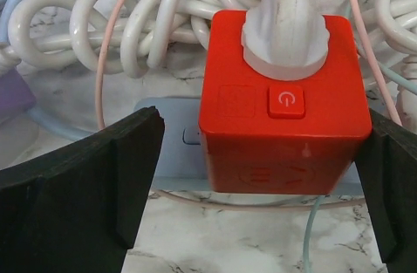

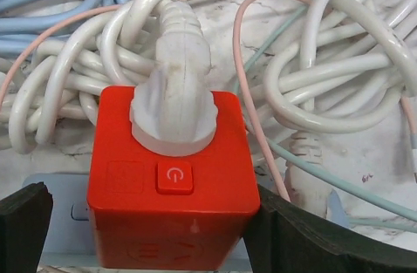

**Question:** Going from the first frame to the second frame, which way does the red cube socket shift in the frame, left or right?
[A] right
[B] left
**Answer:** [B] left

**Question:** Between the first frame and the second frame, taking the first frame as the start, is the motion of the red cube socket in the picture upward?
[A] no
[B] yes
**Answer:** [A] no

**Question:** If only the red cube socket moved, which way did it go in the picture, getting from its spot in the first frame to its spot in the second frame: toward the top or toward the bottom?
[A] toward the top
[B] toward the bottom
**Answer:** [B] toward the bottom

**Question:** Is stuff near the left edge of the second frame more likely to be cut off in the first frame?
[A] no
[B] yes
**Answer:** [A] no

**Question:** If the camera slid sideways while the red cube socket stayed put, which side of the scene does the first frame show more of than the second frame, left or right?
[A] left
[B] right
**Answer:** [A] left

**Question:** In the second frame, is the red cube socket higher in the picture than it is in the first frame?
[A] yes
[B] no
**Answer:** [B] no

